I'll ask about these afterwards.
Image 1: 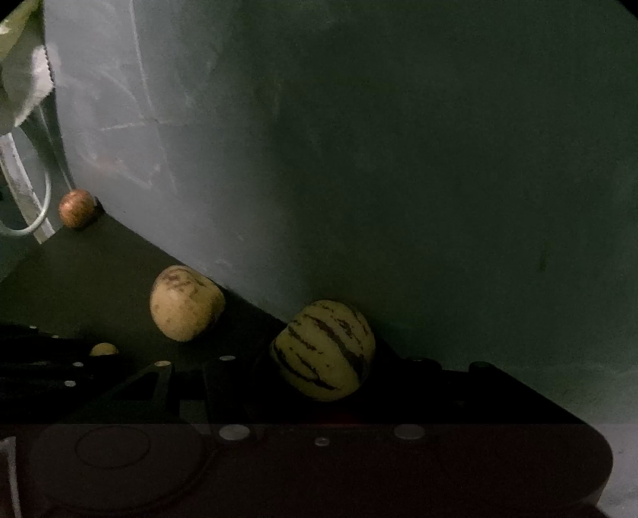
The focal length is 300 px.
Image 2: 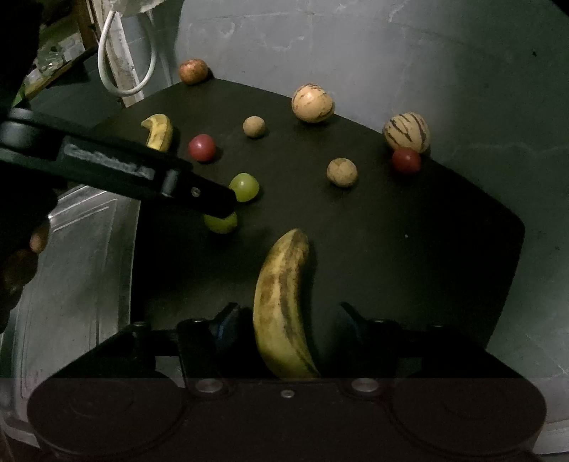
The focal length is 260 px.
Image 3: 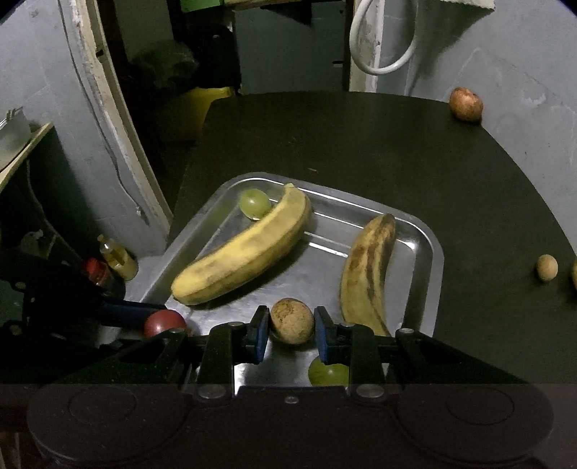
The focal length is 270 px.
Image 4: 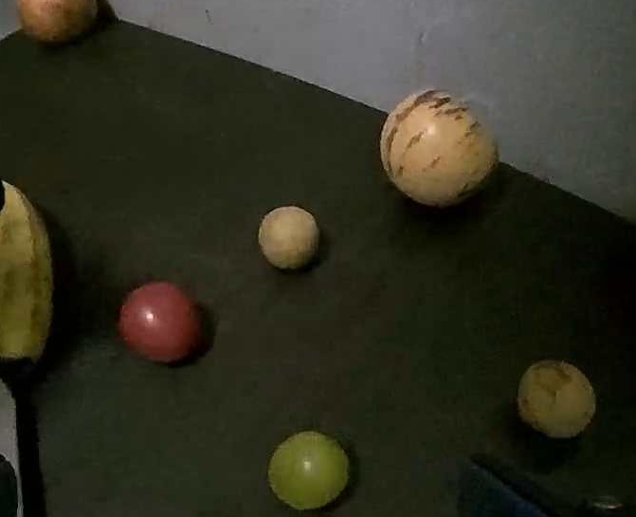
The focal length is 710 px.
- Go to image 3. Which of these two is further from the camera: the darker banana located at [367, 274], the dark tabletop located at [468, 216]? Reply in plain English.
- Measured from the camera, the farther of the darker banana located at [367, 274] and the dark tabletop located at [468, 216] is the dark tabletop.
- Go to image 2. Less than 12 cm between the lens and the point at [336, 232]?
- nope
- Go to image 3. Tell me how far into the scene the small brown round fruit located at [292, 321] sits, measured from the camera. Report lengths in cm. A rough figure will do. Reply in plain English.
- The distance between the lens and the small brown round fruit located at [292, 321] is 14 cm.
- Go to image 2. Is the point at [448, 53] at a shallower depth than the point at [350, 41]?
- yep
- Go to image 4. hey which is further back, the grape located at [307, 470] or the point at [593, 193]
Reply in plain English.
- Ranking the grape located at [307, 470] and the point at [593, 193] by depth, the farther comes out as the point at [593, 193].
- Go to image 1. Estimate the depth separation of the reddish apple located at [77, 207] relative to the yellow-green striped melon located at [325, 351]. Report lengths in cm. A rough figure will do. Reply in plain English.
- Relative to the yellow-green striped melon located at [325, 351], the reddish apple located at [77, 207] is further back by 20 cm.
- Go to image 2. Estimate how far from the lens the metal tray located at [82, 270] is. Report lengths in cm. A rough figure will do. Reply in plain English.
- Relative to the camera, the metal tray located at [82, 270] sits at a depth of 21 cm.
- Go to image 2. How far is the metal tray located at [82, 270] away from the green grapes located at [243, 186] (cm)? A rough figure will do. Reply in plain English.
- The real-world distance between the metal tray located at [82, 270] and the green grapes located at [243, 186] is approximately 18 cm.
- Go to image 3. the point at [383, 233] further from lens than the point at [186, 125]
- nope
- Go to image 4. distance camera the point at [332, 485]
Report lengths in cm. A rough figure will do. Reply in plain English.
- The z-distance from the camera to the point at [332, 485] is 22 cm.
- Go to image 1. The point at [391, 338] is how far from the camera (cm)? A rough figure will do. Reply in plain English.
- The depth of the point at [391, 338] is 17 cm.
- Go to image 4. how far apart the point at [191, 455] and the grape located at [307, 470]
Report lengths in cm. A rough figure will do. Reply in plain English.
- The Euclidean distance from the point at [191, 455] to the grape located at [307, 470] measures 5 cm.
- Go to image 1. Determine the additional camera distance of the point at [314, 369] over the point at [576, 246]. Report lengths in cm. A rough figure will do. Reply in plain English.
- The point at [314, 369] is more remote from the camera than the point at [576, 246] by 4 cm.
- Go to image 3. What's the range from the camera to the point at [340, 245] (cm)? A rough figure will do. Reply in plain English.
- The picture puts the point at [340, 245] at a depth of 22 cm.
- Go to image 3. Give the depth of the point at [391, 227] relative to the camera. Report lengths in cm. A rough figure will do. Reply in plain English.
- The distance from the camera to the point at [391, 227] is 19 cm.
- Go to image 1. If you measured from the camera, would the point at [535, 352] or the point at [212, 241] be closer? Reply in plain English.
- In the depth comparison of the point at [535, 352] and the point at [212, 241], the closer one is the point at [535, 352].
